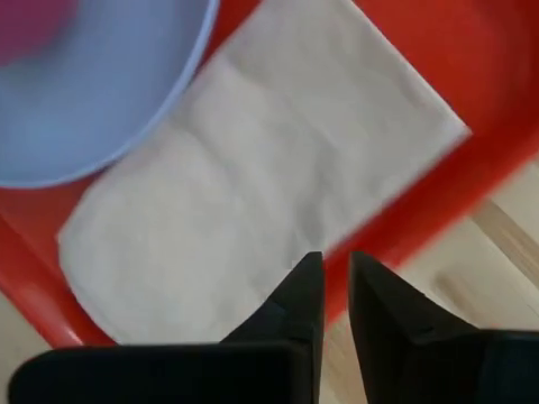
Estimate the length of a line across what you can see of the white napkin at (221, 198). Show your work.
Physical span ≈ 23.3 cm
Edge pixels: (91, 317), (390, 45)
Apparent span = sqrt((390 - 91)^2 + (317 - 45)^2) = 404 px
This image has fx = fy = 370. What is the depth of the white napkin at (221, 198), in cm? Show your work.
Depth = focal length * physical span / apparent span = 370 * 23.3 / 404 = 21.3 cm
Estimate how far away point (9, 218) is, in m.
0.25
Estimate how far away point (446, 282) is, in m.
0.21
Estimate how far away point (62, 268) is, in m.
0.23
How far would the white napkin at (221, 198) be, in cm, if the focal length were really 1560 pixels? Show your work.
Depth = focal length * physical span / apparent span = 1560 * 23.3 / 404 = 90.0 cm
